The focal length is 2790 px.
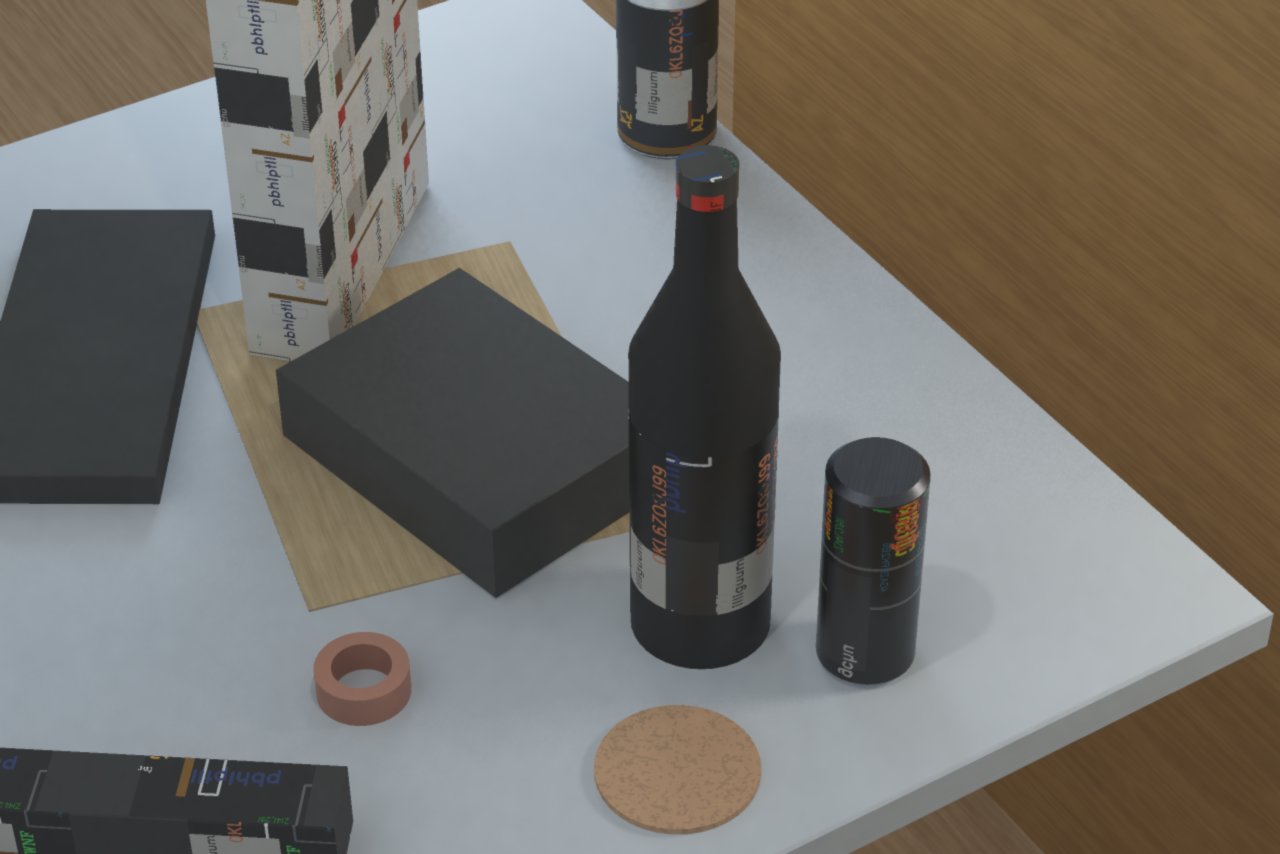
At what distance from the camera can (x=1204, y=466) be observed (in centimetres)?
182.2

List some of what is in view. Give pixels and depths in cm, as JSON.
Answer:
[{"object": "can", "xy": [871, 559], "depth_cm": 140.5}]

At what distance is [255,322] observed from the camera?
1657mm

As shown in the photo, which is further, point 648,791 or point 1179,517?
point 1179,517

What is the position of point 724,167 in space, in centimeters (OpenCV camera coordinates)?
(4.0, -12.2, 130.8)

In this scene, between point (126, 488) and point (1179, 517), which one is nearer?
point (126, 488)

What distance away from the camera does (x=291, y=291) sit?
1634 millimetres

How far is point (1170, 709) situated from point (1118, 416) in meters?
0.225

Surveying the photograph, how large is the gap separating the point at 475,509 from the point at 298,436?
158 mm

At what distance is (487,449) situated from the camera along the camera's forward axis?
1.533 metres

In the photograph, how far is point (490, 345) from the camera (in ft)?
5.255

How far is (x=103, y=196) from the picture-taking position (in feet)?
5.910

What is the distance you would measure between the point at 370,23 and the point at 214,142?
25.3cm

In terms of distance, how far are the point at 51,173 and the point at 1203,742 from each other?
2.874 feet

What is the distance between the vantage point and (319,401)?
1565 mm

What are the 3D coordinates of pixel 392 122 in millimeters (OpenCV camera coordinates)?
(-152, -186, 1706)

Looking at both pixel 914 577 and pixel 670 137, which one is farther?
pixel 670 137

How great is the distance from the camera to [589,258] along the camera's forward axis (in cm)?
175.0
